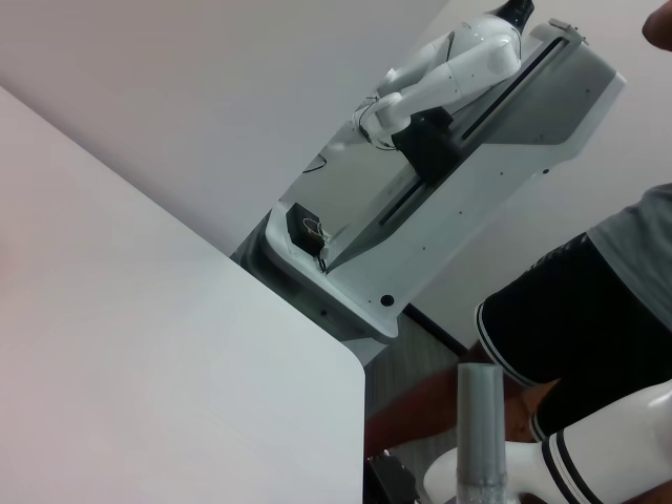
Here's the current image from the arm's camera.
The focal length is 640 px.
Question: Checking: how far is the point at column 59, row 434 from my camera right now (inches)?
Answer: approx. 15.5 in

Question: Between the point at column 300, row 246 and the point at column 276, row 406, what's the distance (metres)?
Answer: approx. 1.527 m

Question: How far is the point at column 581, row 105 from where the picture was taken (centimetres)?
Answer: approx. 177.2 cm

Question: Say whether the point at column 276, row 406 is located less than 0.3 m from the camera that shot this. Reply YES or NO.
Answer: NO

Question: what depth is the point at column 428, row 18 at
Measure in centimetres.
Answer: approx. 60.6 cm

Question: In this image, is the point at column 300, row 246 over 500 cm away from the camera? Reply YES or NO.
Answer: NO

